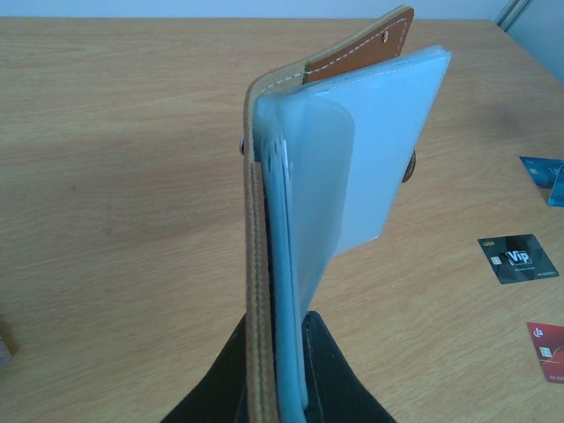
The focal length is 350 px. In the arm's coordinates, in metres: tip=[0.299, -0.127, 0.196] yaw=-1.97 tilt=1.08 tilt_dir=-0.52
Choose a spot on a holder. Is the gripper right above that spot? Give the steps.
Holder: at (263, 229)
Spot straight below the gripper: (222, 403)
Gap right in the image: about -0.013 m (measured parallel to the ground, though from here the point appears right of the landing spot)
Gap up in the image: about 0.007 m
Image right, in the arm's axes = (cos(yaw), sin(yaw)) = (cos(-1.97), sin(-1.97)) = (-0.389, -0.921)
Image up, in the arm's axes = (-sin(yaw), cos(yaw)) = (0.921, -0.389)
Move = gap right * image right + gap up * image up = -0.013 * (-0.389, -0.921) + 0.007 * (0.921, -0.389) = (0.012, 0.009) m
New position = tip + move = (0.299, -0.127) + (0.012, 0.009) = (0.311, -0.118) m
Distance to move = sqrt(0.012^2 + 0.009^2) = 0.015 m
Lined up (within 0.02 m)? 0.015 < 0.02, so yes
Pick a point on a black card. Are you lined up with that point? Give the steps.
Black card: at (517, 256)
Spot straight below the gripper: (222, 403)
Gap right in the image: about 0.311 m
Gap up in the image: about 0.154 m
Image right, in the arm's axes = (cos(yaw), sin(yaw)) = (cos(-1.97), sin(-1.97)) = (-0.389, -0.921)
Image up, in the arm's axes = (-sin(yaw), cos(yaw)) = (0.921, -0.389)
Move = gap right * image right + gap up * image up = 0.311 * (-0.389, -0.921) + 0.154 * (0.921, -0.389) = (0.021, -0.346) m
New position = tip + move = (0.299, -0.127) + (0.021, -0.346) = (0.320, -0.473) m
Distance to move = sqrt(0.021^2 + (-0.346)^2) = 0.347 m
Lined up (within 0.02 m)? 0.347 >= 0.02, so no
